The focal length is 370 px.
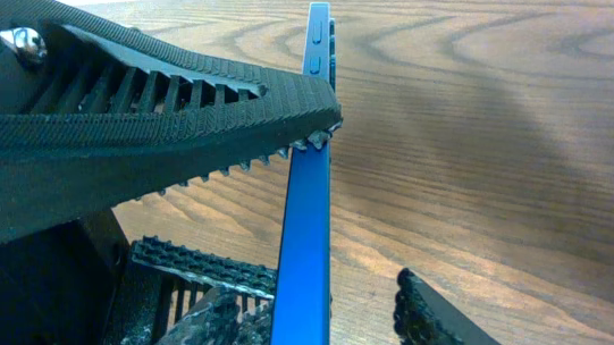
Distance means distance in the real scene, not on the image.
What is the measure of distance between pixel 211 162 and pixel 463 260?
0.910 ft

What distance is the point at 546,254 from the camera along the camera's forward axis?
0.272 m

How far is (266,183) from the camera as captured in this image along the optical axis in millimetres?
386

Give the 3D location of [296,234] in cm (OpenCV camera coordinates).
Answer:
(-0.2, 1.0, 6.0)

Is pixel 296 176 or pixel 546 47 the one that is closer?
pixel 296 176

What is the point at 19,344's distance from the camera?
0.266ft

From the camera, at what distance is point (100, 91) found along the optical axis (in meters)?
0.075

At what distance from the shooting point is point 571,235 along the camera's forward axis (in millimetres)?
273

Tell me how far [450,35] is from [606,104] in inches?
6.19

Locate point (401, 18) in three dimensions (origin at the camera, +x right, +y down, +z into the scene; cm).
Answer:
(10.8, -17.7, 42.7)

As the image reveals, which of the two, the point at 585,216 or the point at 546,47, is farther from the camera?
the point at 546,47

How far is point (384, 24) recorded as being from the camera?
43.1 cm

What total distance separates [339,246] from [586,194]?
197 millimetres

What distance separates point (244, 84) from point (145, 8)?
2.233 ft

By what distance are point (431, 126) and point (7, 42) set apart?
0.335 m

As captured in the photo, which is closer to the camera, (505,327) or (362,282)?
(505,327)

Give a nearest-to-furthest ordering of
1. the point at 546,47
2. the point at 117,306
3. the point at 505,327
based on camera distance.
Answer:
the point at 117,306
the point at 505,327
the point at 546,47

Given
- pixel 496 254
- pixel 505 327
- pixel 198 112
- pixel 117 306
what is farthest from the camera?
pixel 496 254

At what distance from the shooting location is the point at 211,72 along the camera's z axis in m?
0.074

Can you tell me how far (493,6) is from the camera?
39.1 centimetres

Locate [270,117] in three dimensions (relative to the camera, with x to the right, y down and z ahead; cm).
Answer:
(-0.6, -0.9, 6.3)

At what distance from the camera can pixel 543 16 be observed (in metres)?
0.365

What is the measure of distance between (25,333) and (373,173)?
29.8 cm
